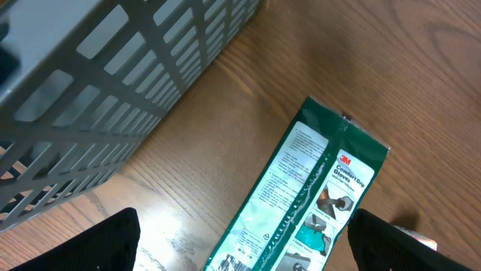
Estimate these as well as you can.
Horizontally in the photo, is the path from the packet to the grey basket at (86, 101) to the right or to the left?
Answer:
left
Tell me whether the packet has to head closer to the camera or farther from the camera to reach the grey basket at (86, 101).
Answer:
closer
Should the grey basket at (86, 101) go down or up in the frame in order to reach the packet?
Answer:
down
